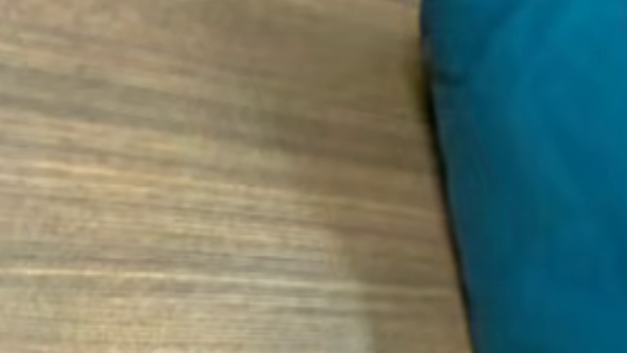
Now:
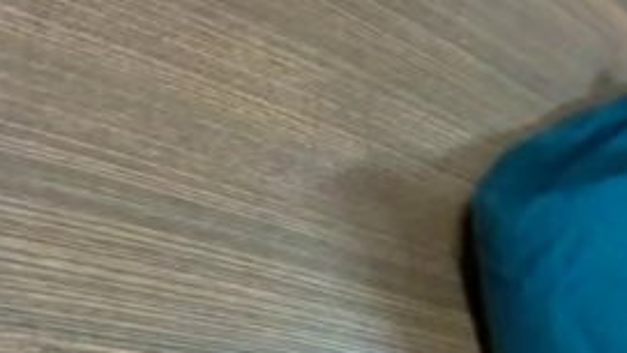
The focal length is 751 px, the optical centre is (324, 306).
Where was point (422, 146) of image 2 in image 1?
out of view
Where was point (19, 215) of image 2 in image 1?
out of view
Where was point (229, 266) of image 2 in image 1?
[40, 139]
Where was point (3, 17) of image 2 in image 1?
out of view
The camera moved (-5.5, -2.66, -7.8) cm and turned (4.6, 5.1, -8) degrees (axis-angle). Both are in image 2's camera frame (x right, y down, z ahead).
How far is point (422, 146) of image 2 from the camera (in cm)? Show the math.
In image 1: out of view, so can't triangulate
Depth ≈ 34.7 cm
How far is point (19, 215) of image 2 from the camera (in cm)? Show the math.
In image 1: out of view, so can't triangulate
Depth ≈ 24.1 cm
